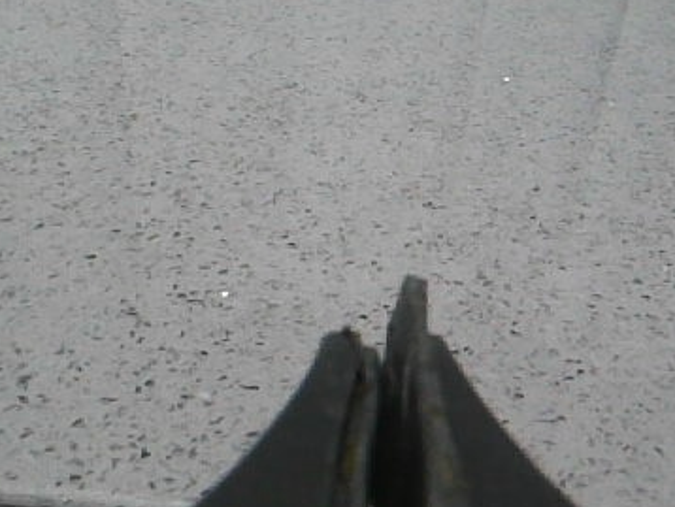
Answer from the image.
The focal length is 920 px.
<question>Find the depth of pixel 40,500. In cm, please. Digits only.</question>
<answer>18.3</answer>
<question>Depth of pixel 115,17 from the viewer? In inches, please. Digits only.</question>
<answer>15.8</answer>
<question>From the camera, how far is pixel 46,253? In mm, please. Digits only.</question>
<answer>249</answer>
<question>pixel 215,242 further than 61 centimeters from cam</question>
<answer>no</answer>
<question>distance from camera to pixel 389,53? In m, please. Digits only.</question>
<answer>0.393</answer>
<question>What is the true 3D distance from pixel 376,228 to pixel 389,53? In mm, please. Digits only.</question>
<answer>145</answer>
